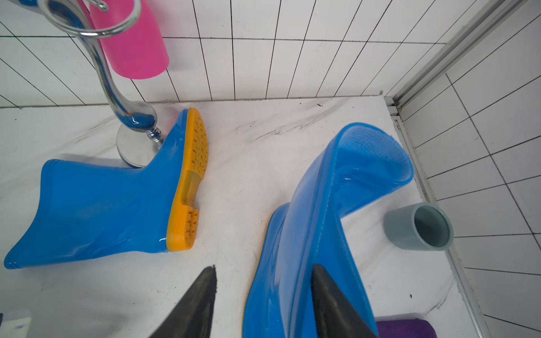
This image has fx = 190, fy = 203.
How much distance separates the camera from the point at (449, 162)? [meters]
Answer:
Roughly 0.448 m
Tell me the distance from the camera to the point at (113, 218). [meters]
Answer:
Roughly 0.306 m
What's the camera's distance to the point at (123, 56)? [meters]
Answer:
Roughly 0.267 m
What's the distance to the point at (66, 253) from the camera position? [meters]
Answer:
Roughly 0.291 m
